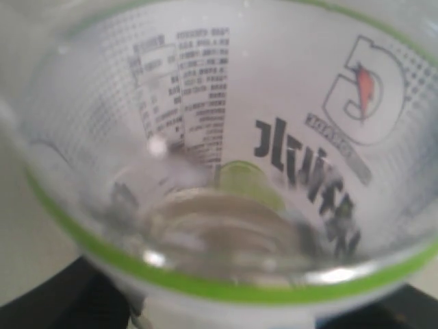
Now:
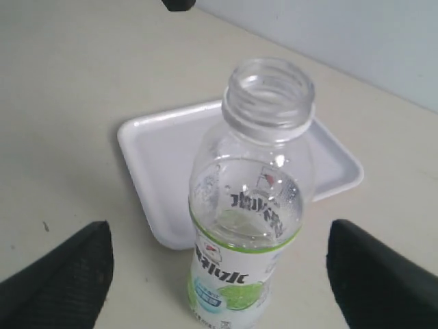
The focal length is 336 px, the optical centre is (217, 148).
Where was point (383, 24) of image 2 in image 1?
out of view
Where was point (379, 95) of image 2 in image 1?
out of view
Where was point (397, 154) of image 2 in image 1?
out of view
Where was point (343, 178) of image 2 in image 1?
out of view
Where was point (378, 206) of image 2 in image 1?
out of view
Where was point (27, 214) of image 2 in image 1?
out of view
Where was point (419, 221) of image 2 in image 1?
out of view
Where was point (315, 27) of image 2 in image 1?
out of view
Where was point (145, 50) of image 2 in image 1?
out of view
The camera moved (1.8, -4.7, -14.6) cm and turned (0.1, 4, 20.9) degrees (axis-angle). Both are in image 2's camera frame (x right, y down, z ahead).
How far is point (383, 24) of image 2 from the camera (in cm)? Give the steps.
Same point in image 1: out of view, so can't triangulate
Estimated depth ≈ 46.9 cm
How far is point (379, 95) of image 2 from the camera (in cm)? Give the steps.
Same point in image 1: out of view, so can't triangulate
Estimated depth ≈ 52.3 cm
